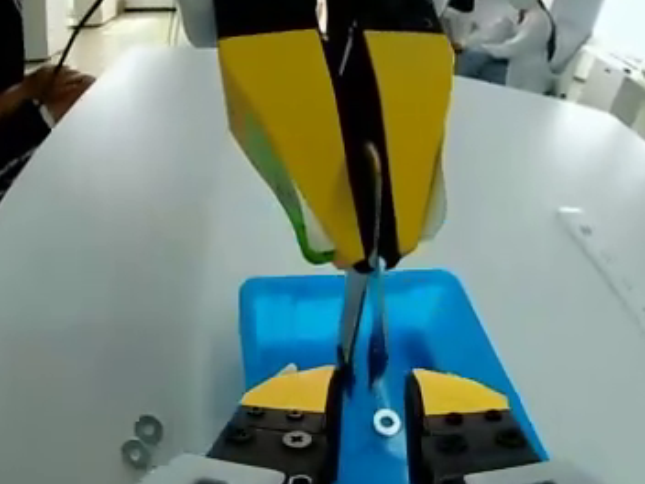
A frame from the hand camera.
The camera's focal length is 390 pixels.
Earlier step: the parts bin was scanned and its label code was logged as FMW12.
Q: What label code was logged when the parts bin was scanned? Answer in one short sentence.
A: The label code logged was FMW12.
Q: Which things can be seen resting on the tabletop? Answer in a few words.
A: Blue tray, metal washers, pale flat strip
Q: Depth of pixel (578, 147) from the viewer, in cm? Number only.
A: 55
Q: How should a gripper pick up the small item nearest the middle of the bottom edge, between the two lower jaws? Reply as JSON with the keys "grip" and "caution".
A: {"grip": "close the tips gently on its outer edge", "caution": "it is small and flat, so it may slip or slide away"}
Q: Say the depth of pixel (634, 121). Report lengths in cm. Number only.
A: 217
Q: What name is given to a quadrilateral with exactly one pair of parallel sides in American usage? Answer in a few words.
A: A trapezoid
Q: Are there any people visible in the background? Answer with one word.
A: Yes
